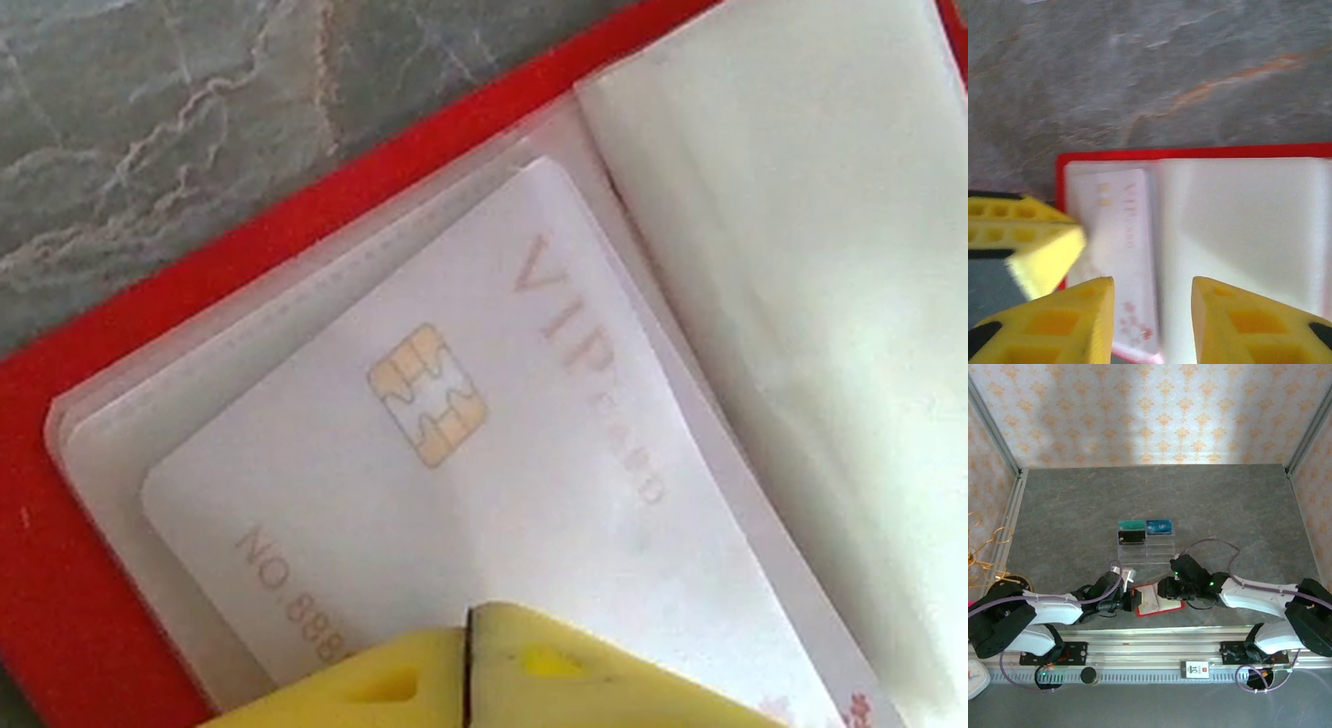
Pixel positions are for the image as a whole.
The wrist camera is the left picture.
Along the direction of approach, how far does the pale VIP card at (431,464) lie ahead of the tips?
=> 0.011 metres or so.
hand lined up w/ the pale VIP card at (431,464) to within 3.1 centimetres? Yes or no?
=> Yes
